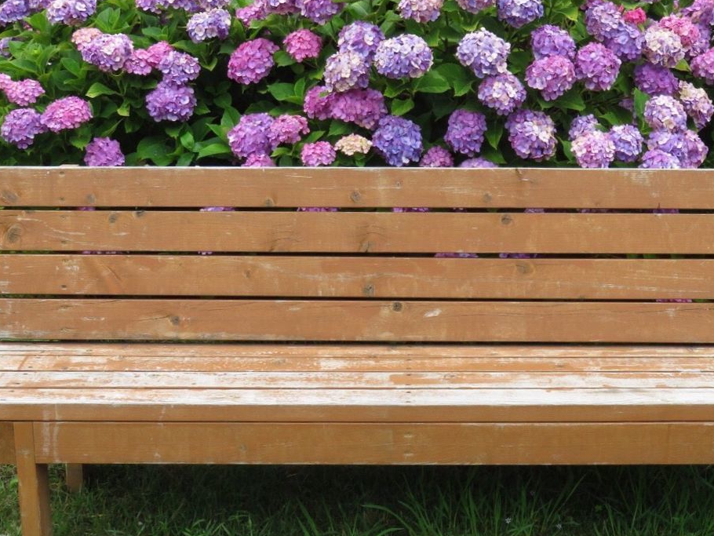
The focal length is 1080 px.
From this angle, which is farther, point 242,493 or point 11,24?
point 11,24

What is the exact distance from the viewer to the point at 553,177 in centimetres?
270

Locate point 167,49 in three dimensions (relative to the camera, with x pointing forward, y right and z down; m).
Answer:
(3.22, -0.57, -0.66)

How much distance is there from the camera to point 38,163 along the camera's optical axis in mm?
3301

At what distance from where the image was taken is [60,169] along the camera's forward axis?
273cm

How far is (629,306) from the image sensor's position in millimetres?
2727

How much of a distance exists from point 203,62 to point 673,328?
161 centimetres

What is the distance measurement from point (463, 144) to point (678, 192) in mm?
628

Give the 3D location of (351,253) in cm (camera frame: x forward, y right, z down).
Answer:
(276, -1, -4)

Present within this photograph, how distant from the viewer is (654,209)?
8.96ft

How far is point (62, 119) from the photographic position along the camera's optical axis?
10.2 ft

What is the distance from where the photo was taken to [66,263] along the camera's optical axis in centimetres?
276

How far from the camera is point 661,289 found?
2711mm

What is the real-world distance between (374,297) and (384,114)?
0.60 m

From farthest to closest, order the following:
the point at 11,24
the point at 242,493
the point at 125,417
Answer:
the point at 11,24
the point at 242,493
the point at 125,417

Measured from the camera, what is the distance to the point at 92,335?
278 cm

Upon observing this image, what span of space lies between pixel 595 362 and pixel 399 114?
881mm

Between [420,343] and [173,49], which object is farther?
[173,49]

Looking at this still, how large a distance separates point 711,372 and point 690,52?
116cm

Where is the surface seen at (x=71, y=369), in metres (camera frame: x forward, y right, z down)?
(2.61, -0.68, 0.24)

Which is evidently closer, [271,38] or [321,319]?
[321,319]

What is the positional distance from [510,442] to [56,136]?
1694 millimetres

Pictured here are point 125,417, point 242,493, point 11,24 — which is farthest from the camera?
point 11,24
